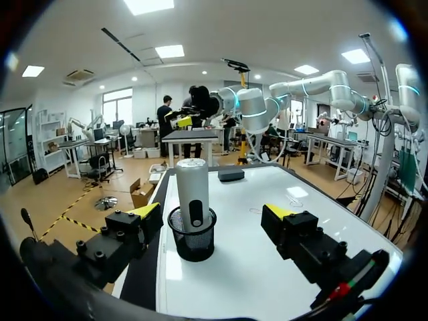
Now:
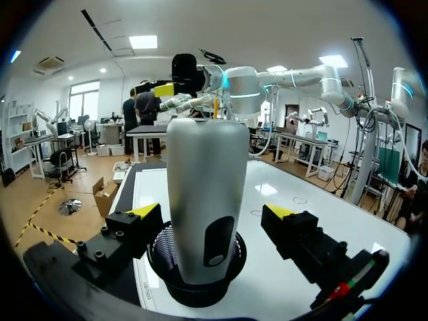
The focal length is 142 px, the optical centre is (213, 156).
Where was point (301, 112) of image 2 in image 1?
[331, 112]
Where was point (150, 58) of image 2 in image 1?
[180, 65]
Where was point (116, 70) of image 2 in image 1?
[147, 78]
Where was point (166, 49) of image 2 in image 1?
[193, 57]
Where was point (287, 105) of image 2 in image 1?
[318, 105]
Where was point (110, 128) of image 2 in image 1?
[145, 132]
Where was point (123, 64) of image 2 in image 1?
[153, 72]
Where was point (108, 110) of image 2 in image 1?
[142, 115]
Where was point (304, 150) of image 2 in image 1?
[335, 152]
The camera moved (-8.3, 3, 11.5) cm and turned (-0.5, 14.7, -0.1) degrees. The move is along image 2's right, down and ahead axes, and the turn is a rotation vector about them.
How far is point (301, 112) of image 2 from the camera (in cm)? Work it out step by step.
In image 1: (331, 112)
Lens distortion: too large to triangulate
Depth ≈ 510.7 cm
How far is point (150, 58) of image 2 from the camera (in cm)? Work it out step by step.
In image 1: (180, 65)
Lens distortion: too large to triangulate
Depth ≈ 278.3 cm
